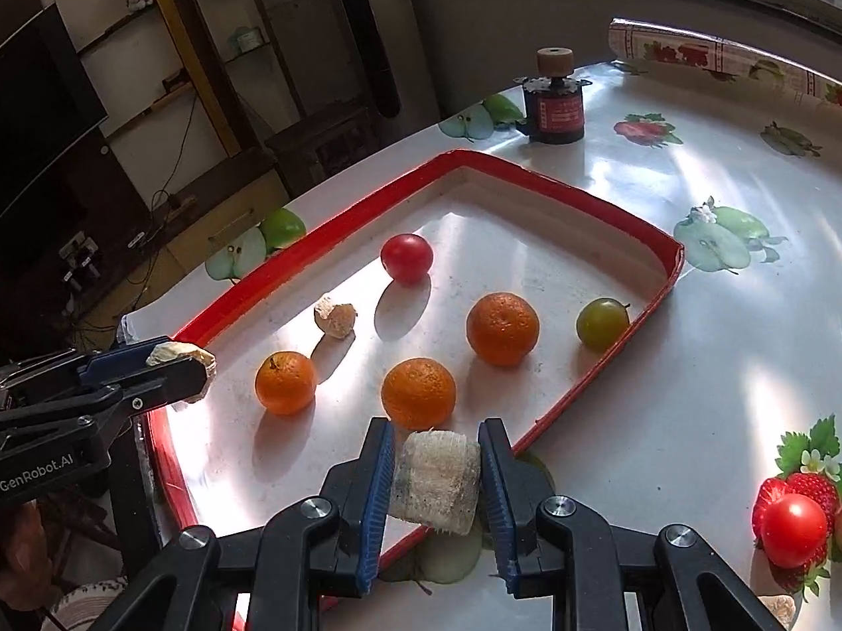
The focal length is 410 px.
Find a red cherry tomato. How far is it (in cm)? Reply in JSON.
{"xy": [406, 255], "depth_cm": 24.9}
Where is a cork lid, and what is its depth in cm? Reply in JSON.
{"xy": [553, 61], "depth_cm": 29.6}
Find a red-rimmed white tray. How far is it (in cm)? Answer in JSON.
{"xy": [501, 225], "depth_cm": 28.3}
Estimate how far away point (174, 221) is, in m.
1.519
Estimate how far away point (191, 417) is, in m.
0.232
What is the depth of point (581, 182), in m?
0.307
